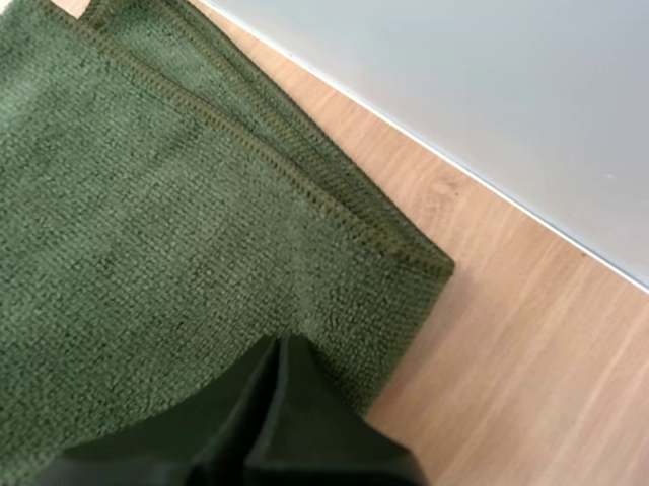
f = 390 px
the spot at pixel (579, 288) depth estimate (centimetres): 12
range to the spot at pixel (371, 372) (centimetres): 11
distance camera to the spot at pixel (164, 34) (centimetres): 15
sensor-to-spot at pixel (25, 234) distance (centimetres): 13
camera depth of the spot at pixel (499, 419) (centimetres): 11
